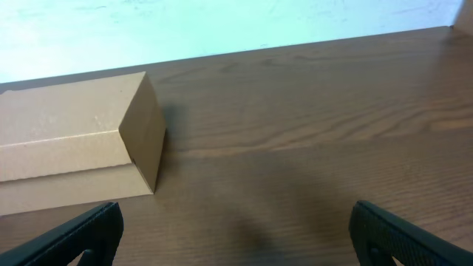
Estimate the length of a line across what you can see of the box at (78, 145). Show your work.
Real size ≈ 15.6 cm
Opposite edges: (70, 83), (87, 201)
Apparent size = √((87 − 70)² + (201 − 83)²) = 119 px
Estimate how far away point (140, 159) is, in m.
0.267
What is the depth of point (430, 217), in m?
0.238
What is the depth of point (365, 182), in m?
0.276
